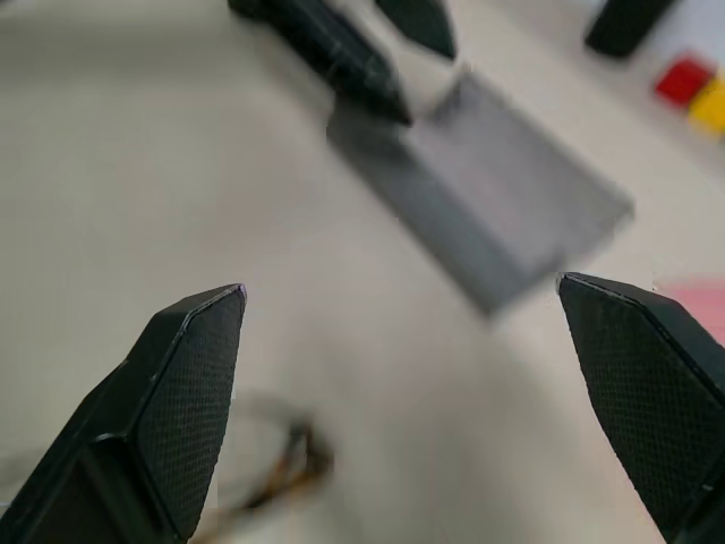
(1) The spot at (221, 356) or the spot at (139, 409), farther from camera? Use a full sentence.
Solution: Looking at the spot at (221, 356) and the spot at (139, 409), the one further back is the spot at (221, 356).
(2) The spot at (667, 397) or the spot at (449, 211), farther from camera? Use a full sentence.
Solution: Looking at the spot at (667, 397) and the spot at (449, 211), the one further back is the spot at (449, 211).
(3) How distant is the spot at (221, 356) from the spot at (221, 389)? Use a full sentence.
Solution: The straight-line distance between the spot at (221, 389) and the spot at (221, 356) is 6 millimetres.
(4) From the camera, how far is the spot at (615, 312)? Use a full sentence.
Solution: The distance from the camera to the spot at (615, 312) is 80 millimetres.
